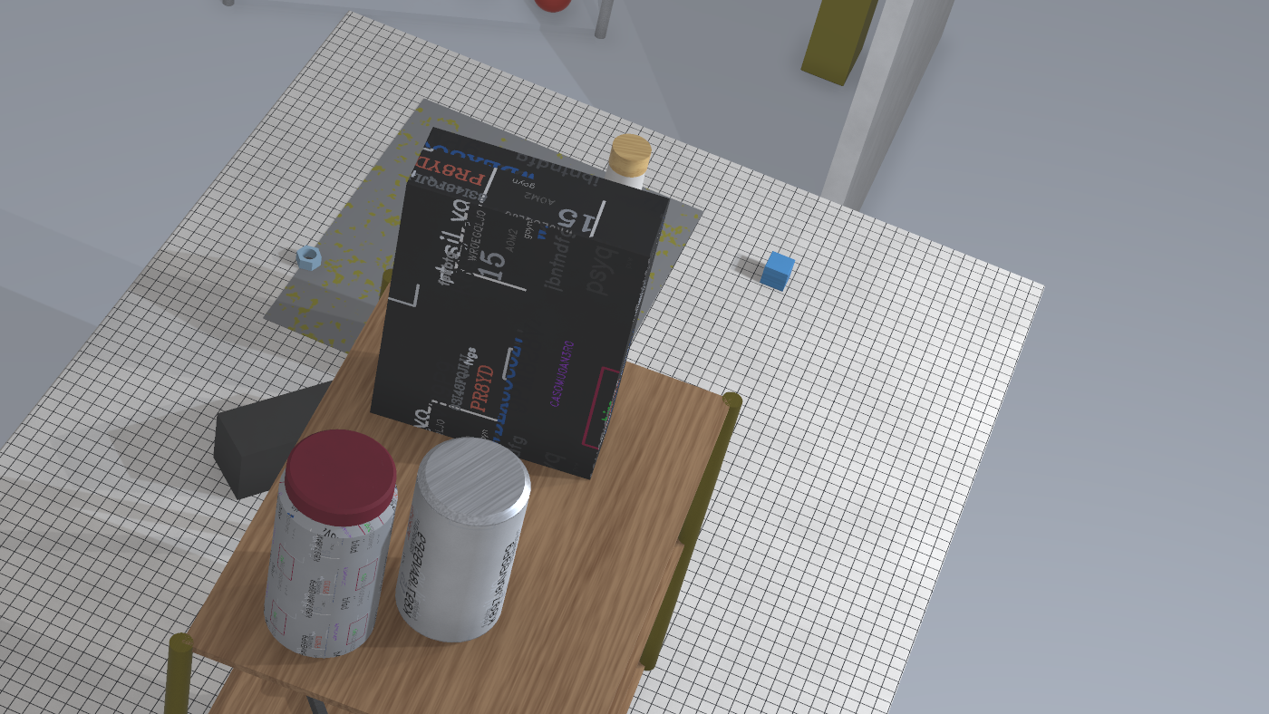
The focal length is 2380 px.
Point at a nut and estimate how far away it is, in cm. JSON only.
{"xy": [308, 253], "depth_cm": 206.6}
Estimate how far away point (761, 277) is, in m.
2.15
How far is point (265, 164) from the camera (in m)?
2.14
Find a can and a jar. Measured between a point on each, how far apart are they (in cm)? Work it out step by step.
Can: at (461, 538), depth ≈ 136.1 cm
Jar: at (330, 543), depth ≈ 132.7 cm
Offset across the image ≈ 7.1 cm
Depth offset = 136.1 − 132.7 = 3.4 cm
Distance = √(offset across the image² + depth offset²) = √(7.1² + 3.4²) = 7.9 cm
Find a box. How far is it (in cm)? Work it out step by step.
Pixel: (514, 300)
Edges: (393, 267), (631, 339)
Span in the image = √((631 − 393)² + (339 − 267)²) = 249 px
Real span ≈ 15.2 cm
Depth = focal length × real span / span in the image = 2380 × 15.2 / 249 = 145.3 cm
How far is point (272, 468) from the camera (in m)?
1.87
